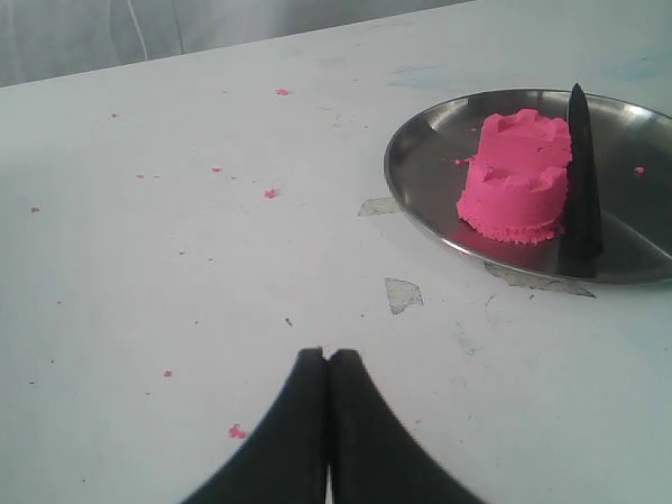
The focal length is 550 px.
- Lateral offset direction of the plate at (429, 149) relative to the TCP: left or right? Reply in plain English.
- Relative to the end effector, the plate at (429, 149) falls on the right.
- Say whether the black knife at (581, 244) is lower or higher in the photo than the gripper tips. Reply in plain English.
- In the photo, the black knife at (581, 244) appears higher than the gripper tips.
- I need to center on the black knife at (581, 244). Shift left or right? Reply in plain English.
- Relative to my fingers, the black knife at (581, 244) is on my right.
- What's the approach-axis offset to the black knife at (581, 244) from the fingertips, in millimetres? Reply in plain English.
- Projected onto the approach axis, the distance from the fingertips to the black knife at (581, 244) comes to 243 mm.
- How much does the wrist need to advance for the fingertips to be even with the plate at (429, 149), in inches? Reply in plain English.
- The gripper's remaining advance to be level with the plate at (429, 149) is 14.5 in.
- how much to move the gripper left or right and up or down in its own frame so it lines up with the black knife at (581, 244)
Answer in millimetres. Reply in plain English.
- The sideways and vertical offset from the gripper's axis to the black knife at (581, 244) is 170 mm to the right and 58 mm down.
